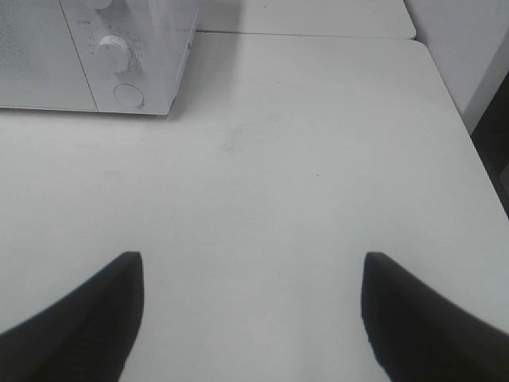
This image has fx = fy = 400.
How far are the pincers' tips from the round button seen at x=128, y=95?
approx 429 mm

